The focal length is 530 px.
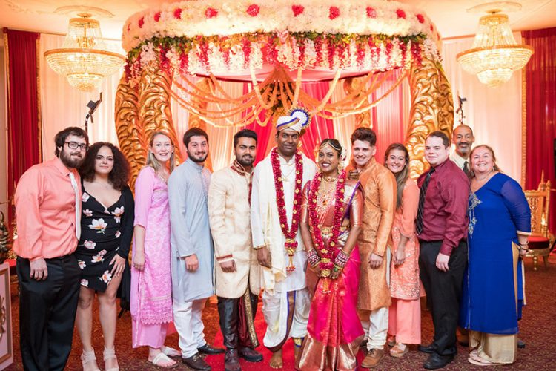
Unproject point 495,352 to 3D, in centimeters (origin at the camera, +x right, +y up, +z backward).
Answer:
(147, -113, -356)

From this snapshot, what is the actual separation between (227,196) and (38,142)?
5.97 m

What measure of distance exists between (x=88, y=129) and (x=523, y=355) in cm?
769

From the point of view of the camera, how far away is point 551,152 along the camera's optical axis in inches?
331

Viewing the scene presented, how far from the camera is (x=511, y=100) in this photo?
28.9 ft

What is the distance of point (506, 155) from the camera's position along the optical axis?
29.1 ft

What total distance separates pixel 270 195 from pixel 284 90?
3609 millimetres

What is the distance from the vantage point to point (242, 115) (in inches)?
358

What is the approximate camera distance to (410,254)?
12.3ft

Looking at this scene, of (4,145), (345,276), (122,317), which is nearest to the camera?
(345,276)

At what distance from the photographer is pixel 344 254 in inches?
133

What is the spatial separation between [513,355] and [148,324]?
97.5 inches

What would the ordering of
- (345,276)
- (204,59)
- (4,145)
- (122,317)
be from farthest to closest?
(4,145) → (204,59) → (122,317) → (345,276)

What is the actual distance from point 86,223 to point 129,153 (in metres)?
3.01

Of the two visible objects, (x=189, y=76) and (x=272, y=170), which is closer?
(x=272, y=170)

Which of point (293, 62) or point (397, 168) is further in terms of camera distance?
point (293, 62)

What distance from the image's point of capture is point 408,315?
3.76 m

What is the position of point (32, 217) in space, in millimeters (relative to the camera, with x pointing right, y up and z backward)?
(-1396, -184, -2998)

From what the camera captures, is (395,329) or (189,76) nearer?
(395,329)

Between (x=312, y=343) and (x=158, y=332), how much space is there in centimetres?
107

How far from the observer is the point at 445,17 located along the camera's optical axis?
7723 mm

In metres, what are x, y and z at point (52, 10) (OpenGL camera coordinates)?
(-3.08, 2.40, -7.19)

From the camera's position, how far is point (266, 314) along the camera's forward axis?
356 centimetres
